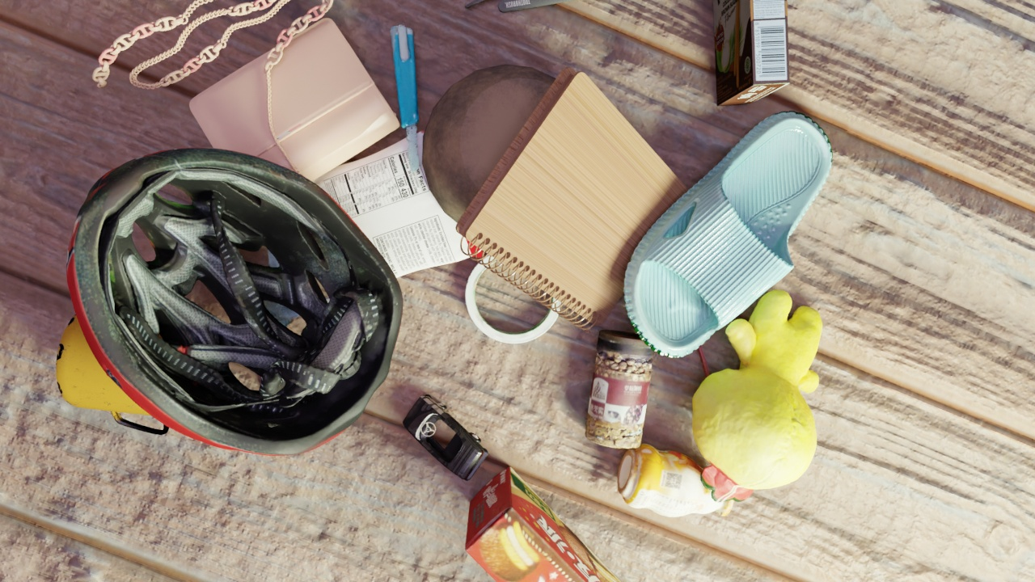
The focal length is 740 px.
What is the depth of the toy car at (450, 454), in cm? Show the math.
Edge pixels: (412, 404), (478, 468)
Real span ~ 8.8 cm
Apparent span = sqrt((478 - 412)**2 + (468 - 404)**2) = 92 px
Distance from the camera = focal length * real span / apparent span = 740 * 8.8 / 92 = 70.8 cm
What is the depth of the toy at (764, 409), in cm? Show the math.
Edge pixels: (760, 297), (751, 493)
Real span ~ 18.7 cm
Apparent span = sqrt((760 - 751)**2 + (493 - 297)**2) = 196 px
Distance from the camera = focal length * real span / apparent span = 740 * 18.7 / 196 = 70.6 cm
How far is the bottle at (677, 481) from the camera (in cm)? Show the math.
Edge pixels: (618, 472), (725, 501)
Real span ~ 10.8 cm
Apparent span = sqrt((725 - 618)**2 + (501 - 472)**2) = 111 px
Distance from the camera = focal length * real span / apparent span = 740 * 10.8 / 111 = 72.0 cm
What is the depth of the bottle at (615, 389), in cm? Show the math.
Edge pixels: (628, 332), (611, 447)
Real span ~ 11.3 cm
Apparent span = sqrt((628 - 611)**2 + (447 - 332)**2) = 116 px
Distance from the camera = focal length * real span / apparent span = 740 * 11.3 / 116 = 72.1 cm
